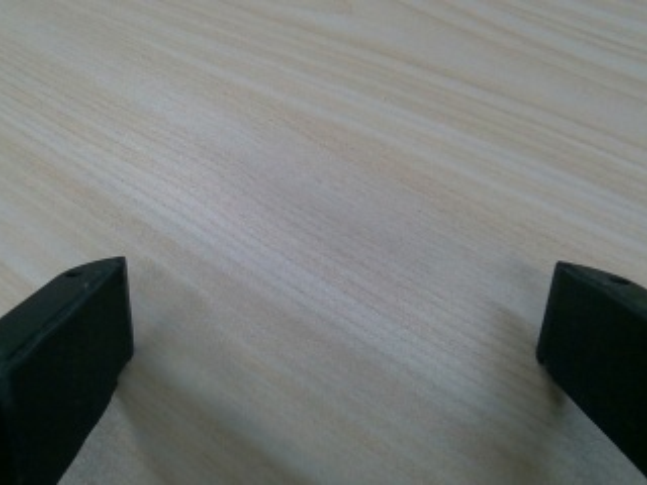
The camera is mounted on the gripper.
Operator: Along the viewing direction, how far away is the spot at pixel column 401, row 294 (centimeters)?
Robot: Depth: 10.8 cm.
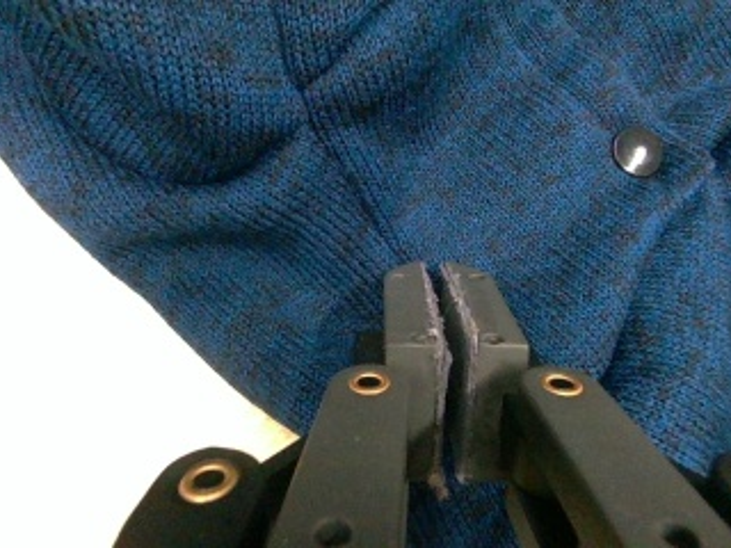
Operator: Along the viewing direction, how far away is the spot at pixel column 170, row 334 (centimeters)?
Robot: Depth: 10.2 cm.
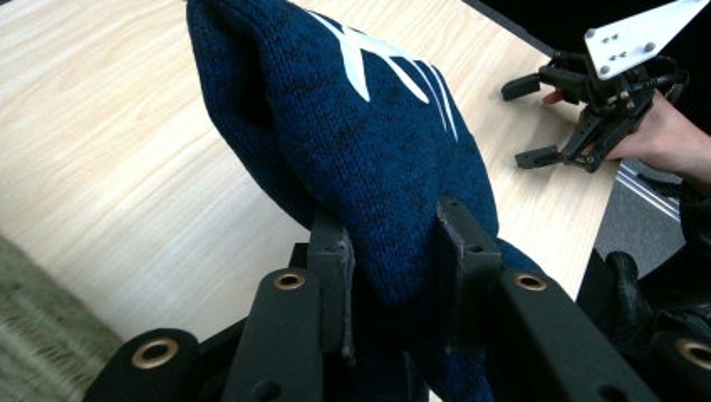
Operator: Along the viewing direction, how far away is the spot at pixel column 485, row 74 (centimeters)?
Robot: Depth: 44.5 cm.
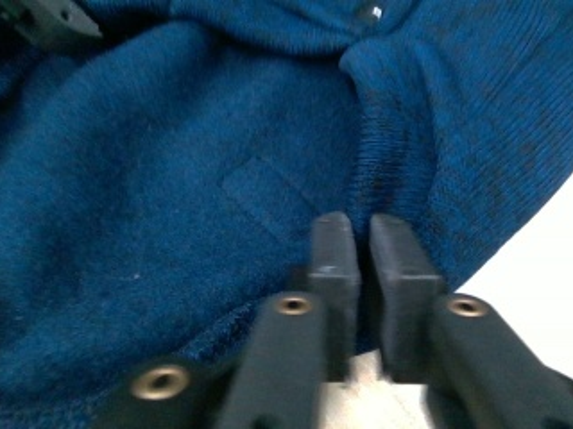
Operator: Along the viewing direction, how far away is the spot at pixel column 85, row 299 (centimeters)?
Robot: Depth: 10.6 cm.
